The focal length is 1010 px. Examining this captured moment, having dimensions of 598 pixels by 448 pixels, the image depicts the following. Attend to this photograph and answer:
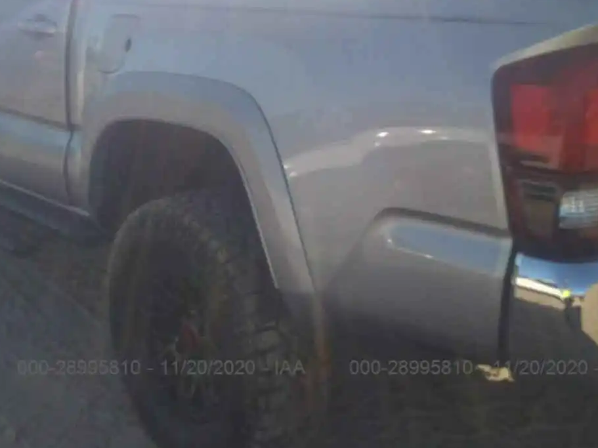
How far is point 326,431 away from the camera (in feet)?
11.1

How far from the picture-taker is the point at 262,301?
271cm

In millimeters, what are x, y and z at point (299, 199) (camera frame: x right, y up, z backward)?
(2, 63, -2562)

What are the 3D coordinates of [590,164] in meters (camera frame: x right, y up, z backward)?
(0.61, 0.12, -2.10)

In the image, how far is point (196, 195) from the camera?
294cm

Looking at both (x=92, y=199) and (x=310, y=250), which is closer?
(x=310, y=250)

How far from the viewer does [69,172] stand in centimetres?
349

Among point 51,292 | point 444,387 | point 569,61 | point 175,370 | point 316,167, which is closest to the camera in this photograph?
point 569,61

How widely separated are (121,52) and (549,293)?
1625 mm

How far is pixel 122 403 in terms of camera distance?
353 cm

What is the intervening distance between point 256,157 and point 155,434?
98 centimetres

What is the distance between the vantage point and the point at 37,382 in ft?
12.1

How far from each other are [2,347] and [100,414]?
704 millimetres

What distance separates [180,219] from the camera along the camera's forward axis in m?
2.85

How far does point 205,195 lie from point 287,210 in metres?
0.42

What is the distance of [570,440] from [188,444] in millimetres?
1206

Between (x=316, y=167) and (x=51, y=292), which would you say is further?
(x=51, y=292)

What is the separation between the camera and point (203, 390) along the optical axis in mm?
2959

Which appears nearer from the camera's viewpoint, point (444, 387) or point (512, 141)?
point (512, 141)

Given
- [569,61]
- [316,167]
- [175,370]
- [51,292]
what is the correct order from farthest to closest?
[51,292]
[175,370]
[316,167]
[569,61]

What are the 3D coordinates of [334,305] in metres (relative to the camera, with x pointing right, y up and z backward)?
(0.09, -0.20, -2.59)

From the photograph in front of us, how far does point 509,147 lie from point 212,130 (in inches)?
36.2

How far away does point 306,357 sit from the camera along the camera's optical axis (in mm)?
2685
